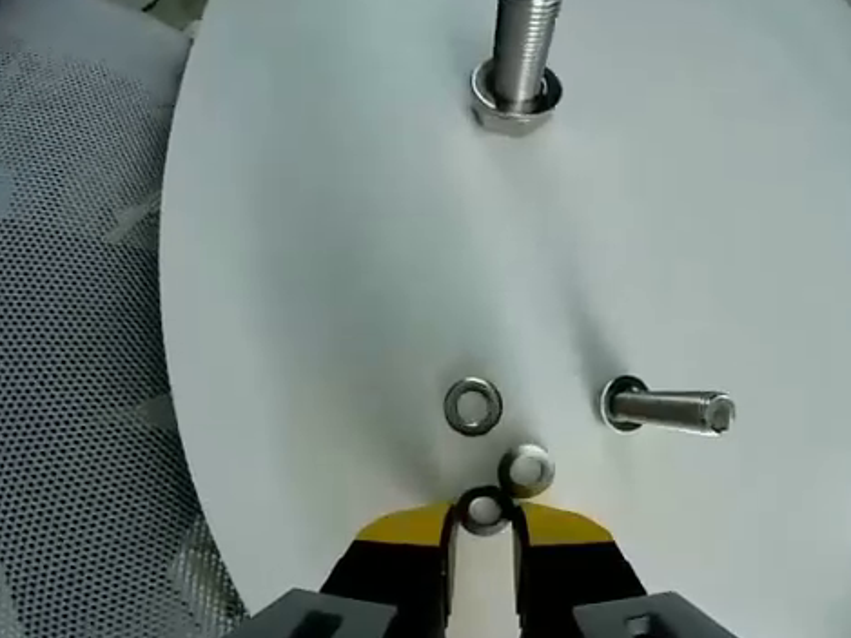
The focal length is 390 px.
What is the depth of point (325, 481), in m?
0.126
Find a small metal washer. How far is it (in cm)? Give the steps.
Pixel: (465, 386)
Edges: (473, 377), (473, 435)
Apparent size = 435 - 377 = 58 px
Real size ~ 2.0 cm
Distance from the camera = focal length * real size / apparent size = 390 * 2.0 / 58 = 13.4 cm
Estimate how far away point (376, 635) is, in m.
0.048
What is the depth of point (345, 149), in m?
0.144
